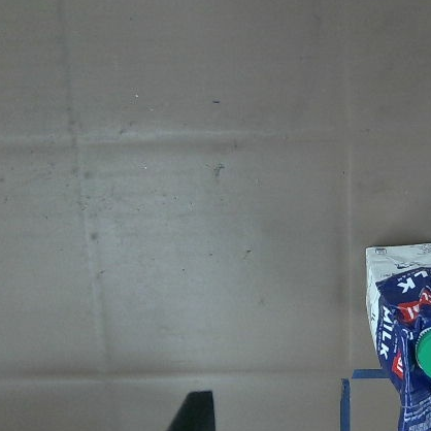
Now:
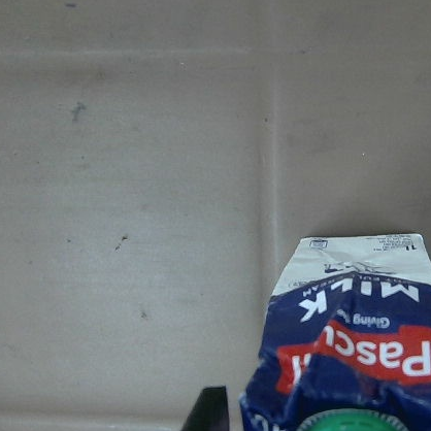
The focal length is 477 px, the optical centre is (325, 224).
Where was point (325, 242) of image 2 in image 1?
[384, 250]
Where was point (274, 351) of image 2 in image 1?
[396, 306]
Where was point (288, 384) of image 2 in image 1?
[408, 318]
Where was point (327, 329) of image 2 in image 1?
[424, 294]
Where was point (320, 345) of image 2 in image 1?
[423, 300]
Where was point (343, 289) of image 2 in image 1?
[423, 276]
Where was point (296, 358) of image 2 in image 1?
[409, 308]
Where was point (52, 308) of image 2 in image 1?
[197, 300]
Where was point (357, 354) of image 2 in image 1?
out of view
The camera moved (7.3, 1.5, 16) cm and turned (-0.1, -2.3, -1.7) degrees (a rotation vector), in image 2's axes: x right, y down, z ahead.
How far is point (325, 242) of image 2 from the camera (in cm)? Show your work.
In image 1: (384, 250)
Lens distortion: small
With the camera's turn undone = (384, 250) rotated by (0.1, 2.3, 1.7) degrees = (403, 251)
Parallax in x = 403 − 325 = 78 px
Pixels from centre = 403 − 325 = 78 px
Depth = (focal length × move right − pixels from centre × move ahead) ÷ parallax = (477 × 7.3 − 78 × 16) ÷ 78 = (3482.1 − 1248) ÷ 78 = 2234.1 ÷ 78 = 28.6 cm
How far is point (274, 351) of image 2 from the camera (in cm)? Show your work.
In image 1: (396, 306)
Lens distortion: small
With the camera's turn undone = (396, 306) rotated by (0.1, 2.3, 1.7) degrees = (413, 308)
Parallax in x = 413 − 274 = 139 px
Pixels from centre = 413 − 325 = 88 px
Depth = (focal length × move right − pixels from centre × move ahead) ÷ parallax = (477 × 7.3 − 88 × 16) ÷ 139 = (3482.1 − 1408) ÷ 139 = 2074.1 ÷ 139 = 14.9 cm
